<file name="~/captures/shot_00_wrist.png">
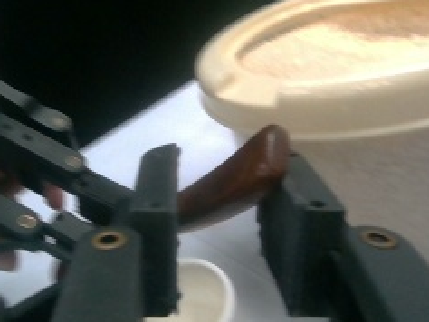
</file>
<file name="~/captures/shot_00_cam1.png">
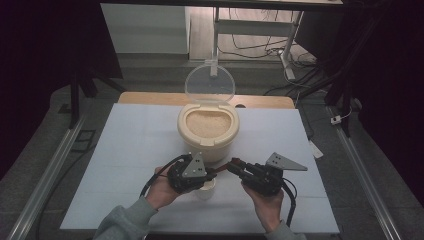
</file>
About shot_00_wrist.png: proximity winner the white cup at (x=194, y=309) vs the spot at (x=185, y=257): the white cup at (x=194, y=309)
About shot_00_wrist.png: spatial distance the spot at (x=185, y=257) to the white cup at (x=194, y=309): 0.10 m
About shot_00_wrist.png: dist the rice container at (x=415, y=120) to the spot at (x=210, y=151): 0.31 m
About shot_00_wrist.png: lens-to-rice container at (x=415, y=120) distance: 0.16 m
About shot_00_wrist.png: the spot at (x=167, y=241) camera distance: 0.07 m
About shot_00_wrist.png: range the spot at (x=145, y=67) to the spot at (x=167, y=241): 1.35 m
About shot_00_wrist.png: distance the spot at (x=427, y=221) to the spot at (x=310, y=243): 0.16 m
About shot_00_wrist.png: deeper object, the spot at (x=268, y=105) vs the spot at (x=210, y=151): the spot at (x=210, y=151)
